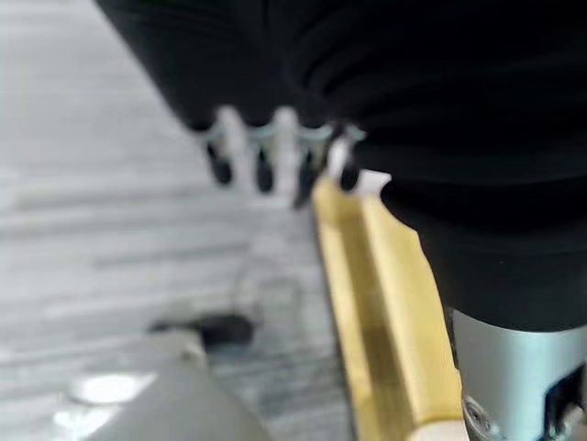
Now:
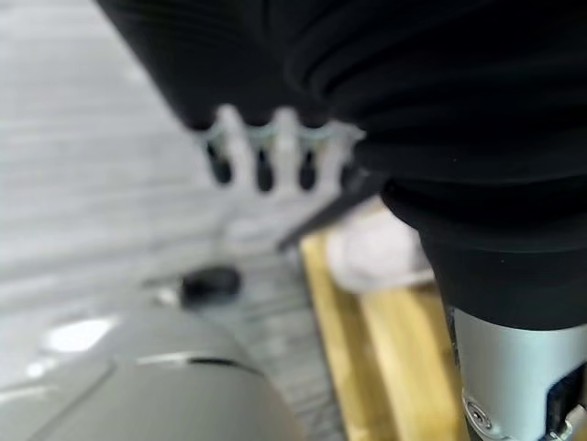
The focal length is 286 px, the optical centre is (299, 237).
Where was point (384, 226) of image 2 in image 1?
hidden
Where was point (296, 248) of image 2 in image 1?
[308, 208]
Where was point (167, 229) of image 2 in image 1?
[191, 180]
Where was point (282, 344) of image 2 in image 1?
[290, 295]
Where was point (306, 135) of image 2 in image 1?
on the gripper
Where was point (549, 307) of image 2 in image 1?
on the gripper
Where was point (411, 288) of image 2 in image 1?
hidden
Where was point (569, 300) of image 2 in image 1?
on the gripper
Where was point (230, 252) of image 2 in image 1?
[246, 205]
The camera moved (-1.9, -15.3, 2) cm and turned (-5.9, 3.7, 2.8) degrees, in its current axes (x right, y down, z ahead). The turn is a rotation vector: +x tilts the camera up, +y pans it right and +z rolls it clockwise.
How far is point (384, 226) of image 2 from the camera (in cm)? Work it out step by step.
Match in image 1: hidden, so can't triangulate
Depth by eye ≈ 32.3 cm
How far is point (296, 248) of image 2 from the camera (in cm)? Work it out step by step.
Match in image 1: (308, 208)
Lens distortion: small
Corrected for the turn = (308, 208) rotated by (5.9, -3.7, -2.8) degrees = (287, 178)
Shift in y = 178 - 248 = -70 px
Pixels from centre = 178 - 237 = -59 px
Depth = (focal length × move down - pixels from centre × move ahead) / shift = (286 × (-15.3) - (-59) × 2) / (-70) = (-4375.8 - (-118)) / (-70) = -4257.8 / (-70) = 60.8 cm
